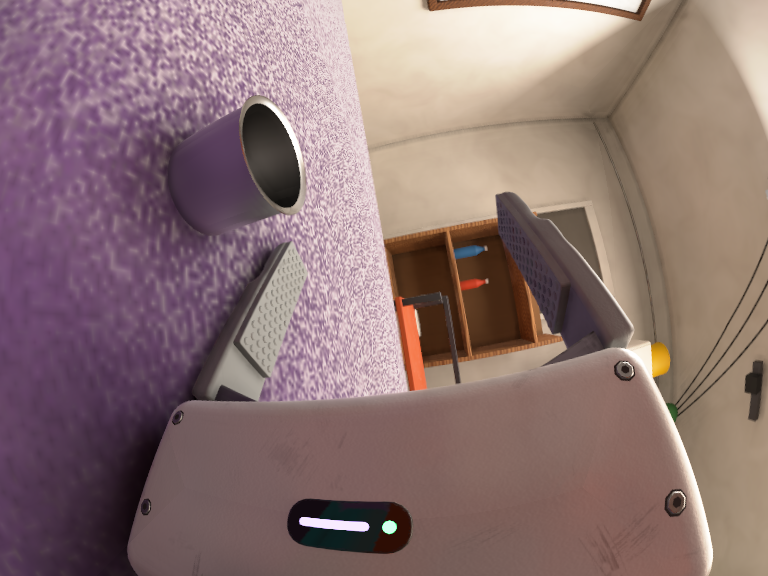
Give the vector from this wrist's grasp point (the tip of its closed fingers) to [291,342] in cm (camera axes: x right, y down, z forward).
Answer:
(-5.5, 5.6, 0.9)

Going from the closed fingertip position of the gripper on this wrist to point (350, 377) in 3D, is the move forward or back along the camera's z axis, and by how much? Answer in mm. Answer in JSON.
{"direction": "forward", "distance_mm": 86}

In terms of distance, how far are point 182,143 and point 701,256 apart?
283.1cm

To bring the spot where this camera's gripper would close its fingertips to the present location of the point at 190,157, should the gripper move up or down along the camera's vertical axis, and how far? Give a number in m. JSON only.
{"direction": "up", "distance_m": 0.018}

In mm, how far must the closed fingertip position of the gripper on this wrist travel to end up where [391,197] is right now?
2438

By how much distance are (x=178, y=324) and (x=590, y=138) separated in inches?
128.05

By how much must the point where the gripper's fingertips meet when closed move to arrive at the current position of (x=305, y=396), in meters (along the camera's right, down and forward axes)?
(-0.049, 0.087, 0.010)

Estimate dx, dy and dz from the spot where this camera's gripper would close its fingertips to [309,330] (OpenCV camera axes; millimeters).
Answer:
(-51, 52, 33)

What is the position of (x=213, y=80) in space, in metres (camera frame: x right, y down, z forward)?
(-0.084, -0.103, 0.103)

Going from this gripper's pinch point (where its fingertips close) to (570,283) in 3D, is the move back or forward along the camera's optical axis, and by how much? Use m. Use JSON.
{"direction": "back", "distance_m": 0.071}

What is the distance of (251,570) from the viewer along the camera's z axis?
27 millimetres

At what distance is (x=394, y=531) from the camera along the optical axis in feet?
0.097

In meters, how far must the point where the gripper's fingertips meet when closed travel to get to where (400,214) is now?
2.367

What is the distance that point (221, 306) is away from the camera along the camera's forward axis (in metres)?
0.104

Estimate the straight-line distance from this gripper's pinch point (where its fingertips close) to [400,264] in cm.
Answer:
207.3

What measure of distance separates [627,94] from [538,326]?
7.751 ft

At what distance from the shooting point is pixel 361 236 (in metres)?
0.357

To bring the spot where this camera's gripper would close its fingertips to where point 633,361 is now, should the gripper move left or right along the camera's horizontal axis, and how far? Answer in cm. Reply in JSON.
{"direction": "right", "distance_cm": 3.8}

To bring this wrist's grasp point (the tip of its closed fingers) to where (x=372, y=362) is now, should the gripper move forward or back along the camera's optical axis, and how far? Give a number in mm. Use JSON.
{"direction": "forward", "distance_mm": 158}

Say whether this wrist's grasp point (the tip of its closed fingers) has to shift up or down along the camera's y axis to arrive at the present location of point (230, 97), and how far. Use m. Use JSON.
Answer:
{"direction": "up", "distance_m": 0.074}
